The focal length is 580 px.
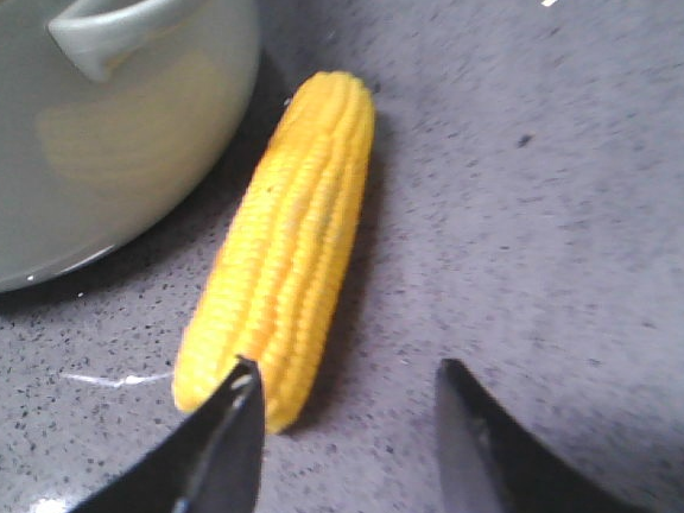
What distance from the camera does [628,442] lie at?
0.673 feet

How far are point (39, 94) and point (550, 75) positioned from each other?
0.224 meters

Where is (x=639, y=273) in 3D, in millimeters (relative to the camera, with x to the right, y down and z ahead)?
(118, 7, 232)

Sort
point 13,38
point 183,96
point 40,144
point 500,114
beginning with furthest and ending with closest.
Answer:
point 500,114
point 183,96
point 40,144
point 13,38

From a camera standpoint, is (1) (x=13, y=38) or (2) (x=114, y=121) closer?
(1) (x=13, y=38)

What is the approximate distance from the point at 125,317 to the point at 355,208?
11.3 centimetres

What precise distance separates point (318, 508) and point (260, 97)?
199 millimetres

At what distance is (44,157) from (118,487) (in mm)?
159

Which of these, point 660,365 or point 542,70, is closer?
point 660,365

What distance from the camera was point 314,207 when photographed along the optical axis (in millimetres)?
216

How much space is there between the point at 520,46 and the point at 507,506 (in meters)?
0.273

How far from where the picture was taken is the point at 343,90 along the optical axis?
24.5 cm

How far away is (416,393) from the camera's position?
223mm

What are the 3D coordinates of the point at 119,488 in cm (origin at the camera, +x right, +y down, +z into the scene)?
(-2.7, 2.9, 7.3)

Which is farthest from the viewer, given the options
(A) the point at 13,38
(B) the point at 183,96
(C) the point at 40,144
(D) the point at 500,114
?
(D) the point at 500,114

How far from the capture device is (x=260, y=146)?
0.947 feet

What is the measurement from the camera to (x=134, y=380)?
24.3cm

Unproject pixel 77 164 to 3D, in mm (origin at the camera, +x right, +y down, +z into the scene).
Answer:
(-94, -33, 210)

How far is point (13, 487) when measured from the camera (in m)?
0.230

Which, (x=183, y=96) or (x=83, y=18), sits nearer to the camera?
(x=83, y=18)

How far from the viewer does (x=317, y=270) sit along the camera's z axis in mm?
210

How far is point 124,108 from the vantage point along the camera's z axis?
0.677 ft

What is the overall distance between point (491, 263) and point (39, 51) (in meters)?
0.179
